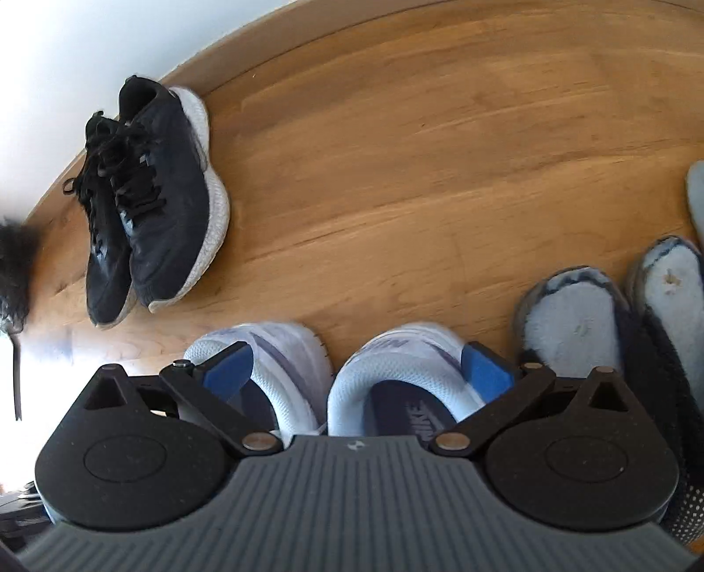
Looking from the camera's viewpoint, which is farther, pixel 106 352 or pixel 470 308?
pixel 106 352

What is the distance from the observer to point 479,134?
0.685 ft

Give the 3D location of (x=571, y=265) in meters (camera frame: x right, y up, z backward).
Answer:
(0.136, 0.007, -0.176)

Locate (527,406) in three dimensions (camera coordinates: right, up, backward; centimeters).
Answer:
(4.2, -3.2, -6.8)

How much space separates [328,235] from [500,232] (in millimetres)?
118

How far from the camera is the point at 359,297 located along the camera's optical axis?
0.216m

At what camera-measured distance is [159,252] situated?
0.239 meters

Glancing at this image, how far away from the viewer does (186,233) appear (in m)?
0.241

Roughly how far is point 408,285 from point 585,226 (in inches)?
5.06

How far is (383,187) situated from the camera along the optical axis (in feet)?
0.736

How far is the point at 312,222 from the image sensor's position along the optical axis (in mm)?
237

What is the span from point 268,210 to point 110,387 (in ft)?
0.659

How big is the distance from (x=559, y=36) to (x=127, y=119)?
0.445 meters

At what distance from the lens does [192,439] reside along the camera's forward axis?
5.5 centimetres

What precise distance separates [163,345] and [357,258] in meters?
0.207

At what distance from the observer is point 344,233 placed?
0.745ft

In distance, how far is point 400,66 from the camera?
242 millimetres

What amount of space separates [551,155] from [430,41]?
0.158 metres

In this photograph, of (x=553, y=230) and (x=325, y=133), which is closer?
(x=553, y=230)

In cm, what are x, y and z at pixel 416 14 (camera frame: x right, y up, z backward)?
(6.1, 27.1, -25.2)
